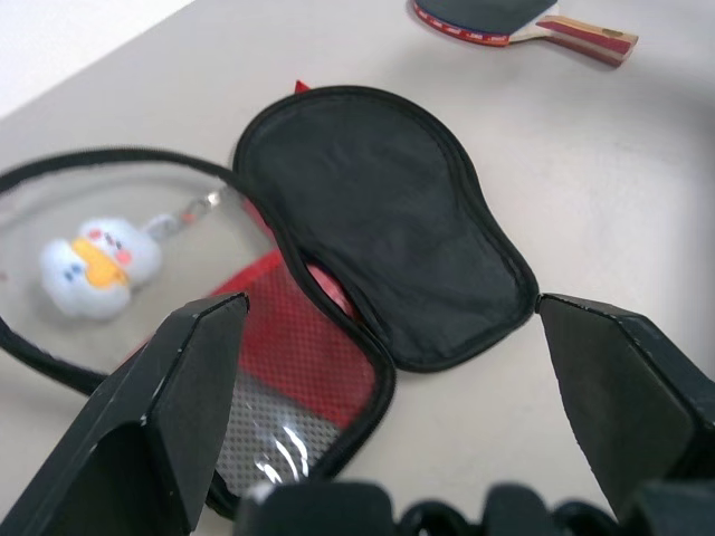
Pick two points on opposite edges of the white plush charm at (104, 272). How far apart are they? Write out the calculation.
True size ≈ 3.9 cm
Edges: (73, 241), (129, 297)
Size in pixels = sqrt((129 - 73)^2 + (297 - 241)^2) = 79 px
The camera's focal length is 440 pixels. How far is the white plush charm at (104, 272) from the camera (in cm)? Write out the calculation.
Depth = focal length * true size / size in pixels = 440 * 3.9 / 79 = 21.7 cm
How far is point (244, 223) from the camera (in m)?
0.29
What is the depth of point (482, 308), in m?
0.27
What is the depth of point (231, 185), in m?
0.29
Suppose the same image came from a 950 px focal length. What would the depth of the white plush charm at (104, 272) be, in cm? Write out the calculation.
Depth = focal length * true size / size in pixels = 950 * 3.9 / 79 = 46.9 cm
